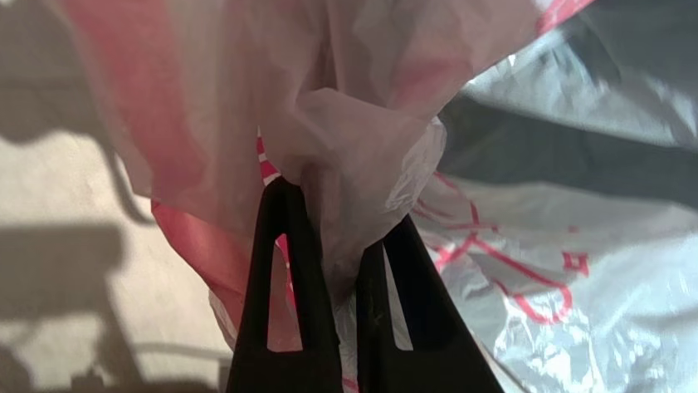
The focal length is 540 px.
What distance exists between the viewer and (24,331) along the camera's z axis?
42.7 cm

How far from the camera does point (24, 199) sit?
391 millimetres

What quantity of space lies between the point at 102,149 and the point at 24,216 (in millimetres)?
83

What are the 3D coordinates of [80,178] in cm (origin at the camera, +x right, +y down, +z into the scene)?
(-20.9, -1.5, 39.9)

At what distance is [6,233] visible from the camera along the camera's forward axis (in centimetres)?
39.5

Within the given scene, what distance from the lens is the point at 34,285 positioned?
1.364ft

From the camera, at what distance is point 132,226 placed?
1.389 ft

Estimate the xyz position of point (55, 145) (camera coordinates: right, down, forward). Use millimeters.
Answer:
(-222, -39, 385)

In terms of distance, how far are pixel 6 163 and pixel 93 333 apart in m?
0.164

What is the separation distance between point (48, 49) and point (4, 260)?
0.175 m

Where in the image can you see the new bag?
(331,72)

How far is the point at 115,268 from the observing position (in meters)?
0.431

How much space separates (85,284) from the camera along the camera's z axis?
0.428 meters

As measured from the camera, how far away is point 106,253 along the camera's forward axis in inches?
16.69

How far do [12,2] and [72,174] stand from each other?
0.418ft
